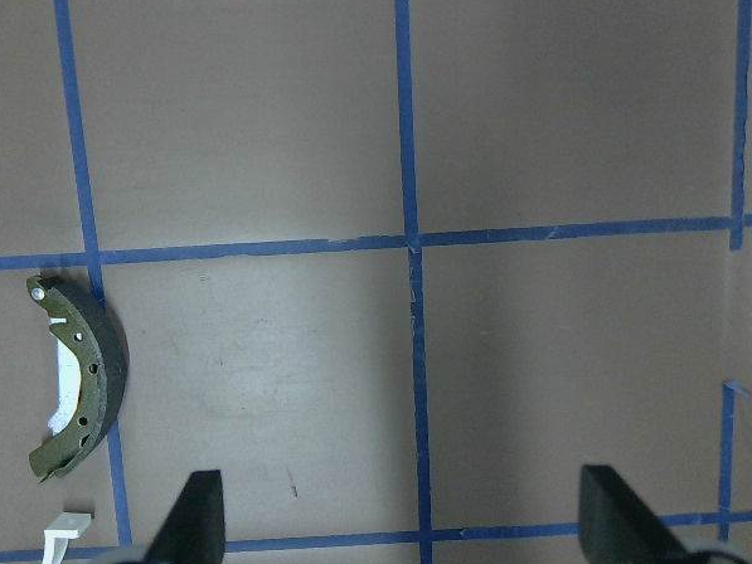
<question>How much further along its pointing direction must the tool tip go to reach the level of the brake shoe at pixel (100,384)?</question>
<answer>26.4 cm</answer>
<question>Give the lateral move that would center the gripper on the brake shoe at pixel (100,384).</question>
<answer>20.0 cm left</answer>
